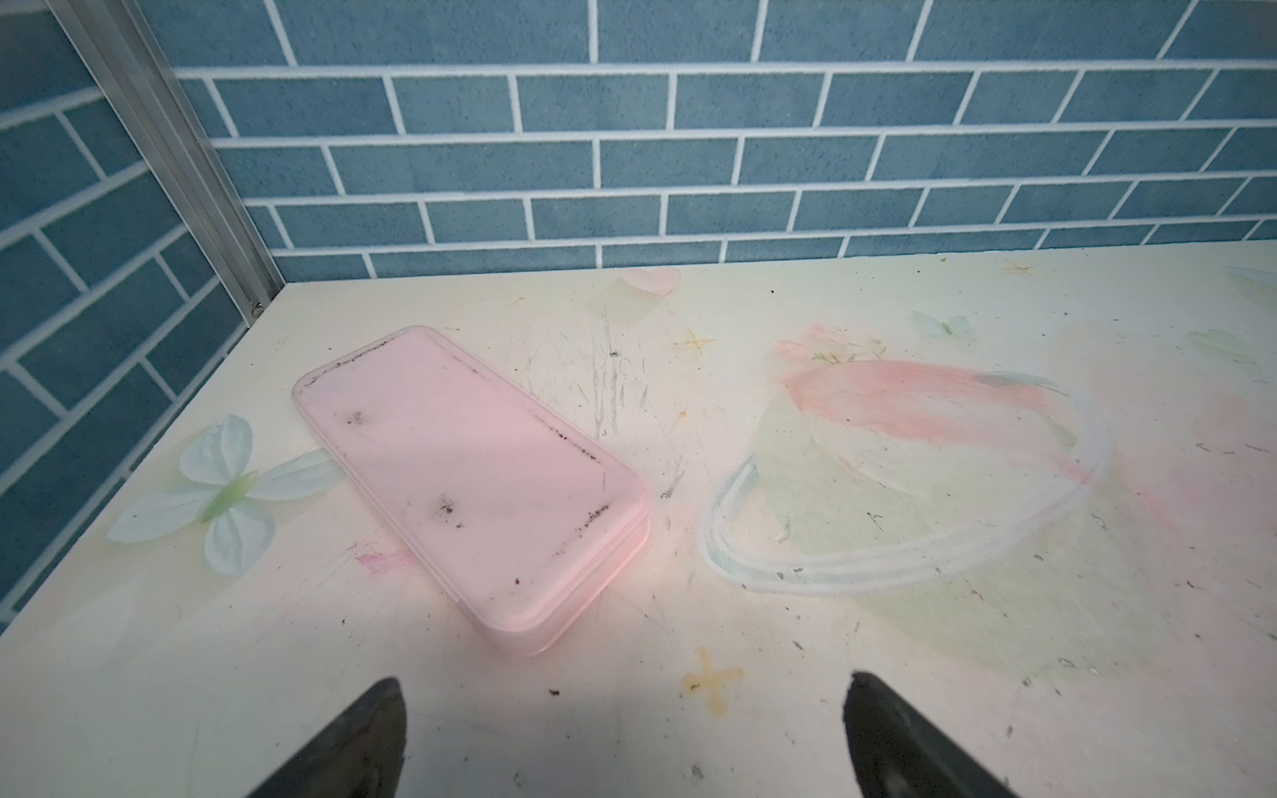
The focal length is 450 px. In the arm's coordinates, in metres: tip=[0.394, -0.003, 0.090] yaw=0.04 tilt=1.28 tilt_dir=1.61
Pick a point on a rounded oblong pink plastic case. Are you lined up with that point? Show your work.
Rounded oblong pink plastic case: pixel (469, 476)
Going straight down, the gripper lands at: (613, 790)
Error right in the image: about -0.066 m
Error up in the image: about 0.105 m
Image right, in the arm's axes = (cos(yaw), sin(yaw)) = (cos(0.04), sin(0.04)) = (0.999, 0.040)
Image up, in the arm's axes = (-sin(yaw), cos(yaw)) = (-0.040, 0.999)
Move = error right * image right + error up * image up = -0.066 * (0.999, 0.040) + 0.105 * (-0.040, 0.999) = (-0.070, 0.102) m
Target = tip + move = (0.394, -0.003) + (-0.070, 0.102) = (0.324, 0.099) m
Length of the move = sqrt((-0.070)^2 + 0.102^2) = 0.124 m
Lined up (within 0.02 m)? 0.124 >= 0.02, so no
